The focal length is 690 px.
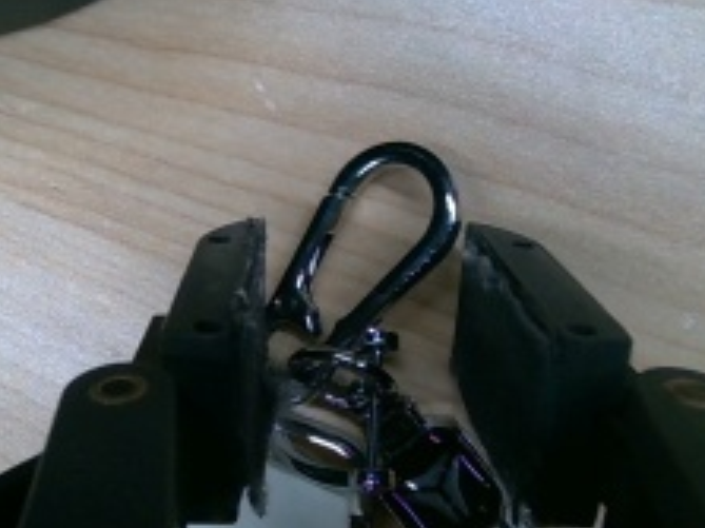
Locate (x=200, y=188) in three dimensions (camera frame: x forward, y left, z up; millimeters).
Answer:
(114, 26, 13)

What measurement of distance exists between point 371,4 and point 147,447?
0.266 feet

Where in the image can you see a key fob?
[447, 488]

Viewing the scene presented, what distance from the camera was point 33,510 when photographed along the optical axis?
53mm

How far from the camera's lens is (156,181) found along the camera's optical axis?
0.114 meters

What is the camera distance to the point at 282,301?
109mm

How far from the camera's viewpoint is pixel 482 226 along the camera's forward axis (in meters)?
0.110

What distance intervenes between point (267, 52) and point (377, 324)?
0.159 feet

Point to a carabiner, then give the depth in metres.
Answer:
(396, 213), 0.113 metres

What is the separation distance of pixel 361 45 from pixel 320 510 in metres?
0.072

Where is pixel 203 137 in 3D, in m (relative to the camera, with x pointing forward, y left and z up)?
(0.113, 0.025, 0.021)

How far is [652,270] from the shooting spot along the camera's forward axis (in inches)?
4.45

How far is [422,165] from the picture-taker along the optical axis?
0.111m

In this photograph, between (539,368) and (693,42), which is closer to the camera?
(539,368)

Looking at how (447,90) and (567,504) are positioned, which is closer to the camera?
(567,504)

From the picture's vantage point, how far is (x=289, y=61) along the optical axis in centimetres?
11.3

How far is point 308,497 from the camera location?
97 millimetres

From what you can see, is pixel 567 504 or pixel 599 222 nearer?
pixel 567 504

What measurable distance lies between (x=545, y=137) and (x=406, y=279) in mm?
32
